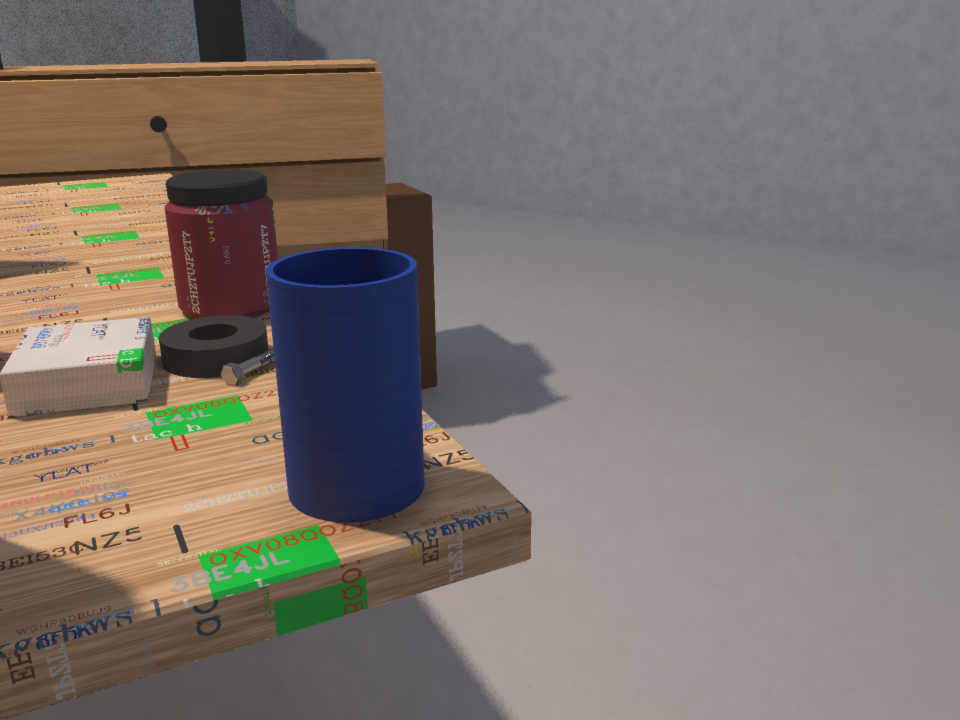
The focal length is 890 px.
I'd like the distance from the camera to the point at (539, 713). 122.9 centimetres
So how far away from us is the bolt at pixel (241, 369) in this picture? 55.6 centimetres
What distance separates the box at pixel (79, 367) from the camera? 51.4 centimetres
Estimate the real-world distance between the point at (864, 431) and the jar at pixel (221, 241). 177.2 centimetres
